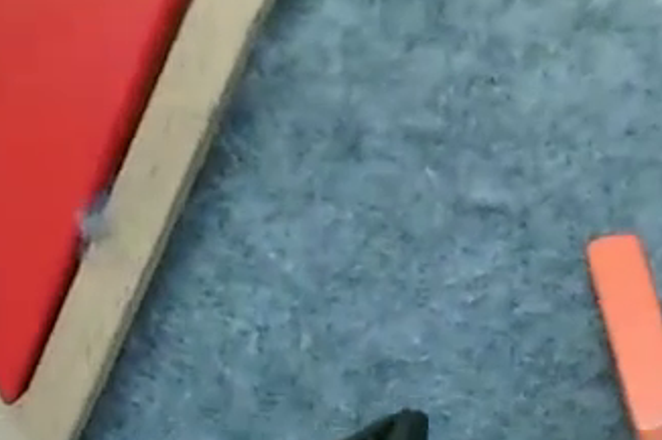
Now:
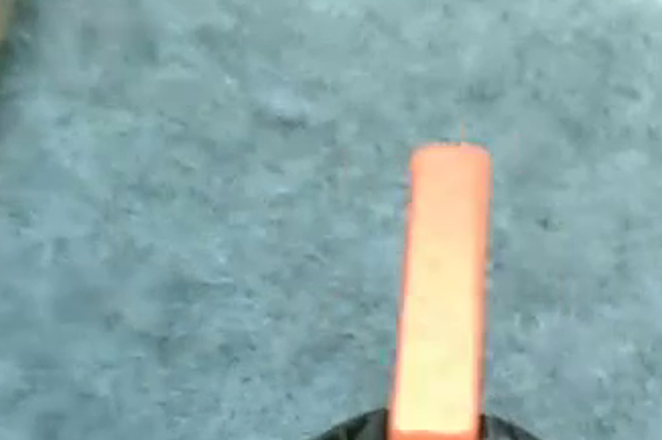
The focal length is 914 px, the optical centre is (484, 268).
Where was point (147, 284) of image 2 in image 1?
[345, 366]
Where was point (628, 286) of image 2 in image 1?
out of view
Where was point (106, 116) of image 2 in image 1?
[310, 211]
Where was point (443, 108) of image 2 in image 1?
[639, 189]
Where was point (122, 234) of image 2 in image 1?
[323, 320]
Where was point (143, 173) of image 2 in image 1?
[345, 263]
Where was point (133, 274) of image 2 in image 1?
[336, 357]
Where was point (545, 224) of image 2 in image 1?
out of view
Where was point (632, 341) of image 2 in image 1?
out of view
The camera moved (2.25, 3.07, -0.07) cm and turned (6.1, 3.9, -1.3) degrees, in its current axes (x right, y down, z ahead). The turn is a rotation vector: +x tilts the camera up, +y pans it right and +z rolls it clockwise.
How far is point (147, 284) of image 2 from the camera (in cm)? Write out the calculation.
Same point in image 1: (345, 366)
Lens distortion: small
Corrected for the turn = (345, 366) rotated by (-6.1, -3.9, 1.3) degrees = (274, 464)
Shift in y = 464 - 284 = 180 px
Pixels from centre = 464 - 268 = 196 px
Depth = (focal length * move down - pixels from centre * move ahead) / shift = (914 * 3.07 - 196 * (-0.07)) / 180 = (2805.98 - (-13.72)) / 180 = 2819.7 / 180 = 15.7 cm
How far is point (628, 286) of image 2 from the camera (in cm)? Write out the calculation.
Same point in image 1: out of view, so can't triangulate
Depth by eye: about 16.5 cm
